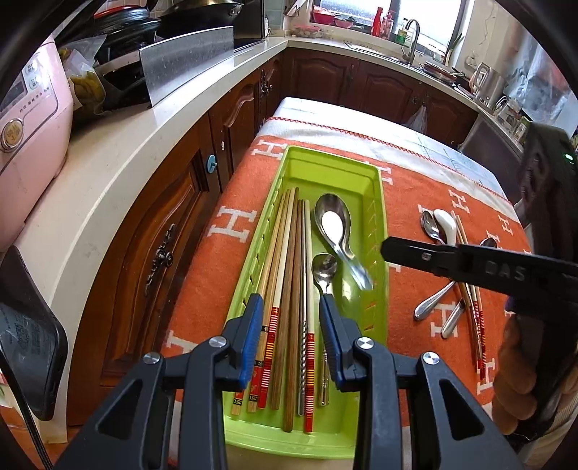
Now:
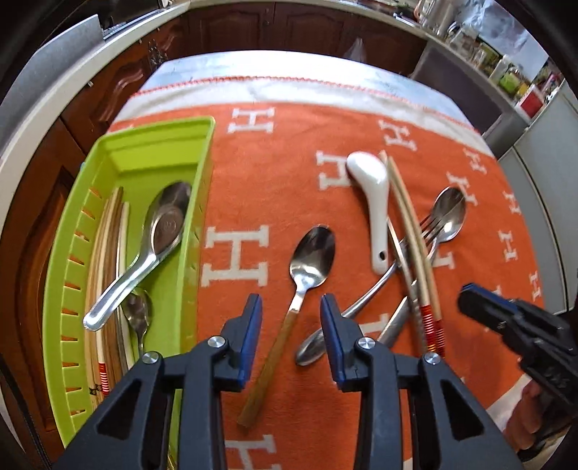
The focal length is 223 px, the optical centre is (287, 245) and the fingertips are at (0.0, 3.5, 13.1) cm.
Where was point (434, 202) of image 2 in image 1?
[479, 246]
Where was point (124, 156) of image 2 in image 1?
[298, 166]
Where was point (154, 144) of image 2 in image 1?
[327, 168]
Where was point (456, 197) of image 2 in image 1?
[491, 245]
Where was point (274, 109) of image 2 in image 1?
[390, 168]
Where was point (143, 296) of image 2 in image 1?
[333, 260]
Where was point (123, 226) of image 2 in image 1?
[307, 216]
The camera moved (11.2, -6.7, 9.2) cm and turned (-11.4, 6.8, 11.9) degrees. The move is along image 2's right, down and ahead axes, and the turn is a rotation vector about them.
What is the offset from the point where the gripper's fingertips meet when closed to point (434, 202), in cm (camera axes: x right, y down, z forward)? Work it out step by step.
Same point in image 1: (479, 246)
Lens distortion: too large to triangulate
Depth by eye ≈ 18.1 cm
Right of the camera ≈ 14.4 cm
Down from the camera ≈ -4.2 cm
From the fingertips = (right, down, depth) - fingertips = (14.4, -4.2, 18.1) - (0.0, 3.5, 13.1) = (14.4, -7.7, 5.0) cm
Between the fingers? no
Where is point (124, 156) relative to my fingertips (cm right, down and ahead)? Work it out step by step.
Same point in image 1: (298, 166)
Lens distortion: too large to triangulate
Depth by eye ≈ 15.1 cm
Right of the camera ≈ -15.0 cm
Down from the camera ≈ -8.2 cm
From the fingertips = (right, down, depth) - fingertips = (-15.0, -8.2, 15.1) - (0.0, 3.5, 13.1) = (-15.0, -11.7, 2.0) cm
Between the fingers? no
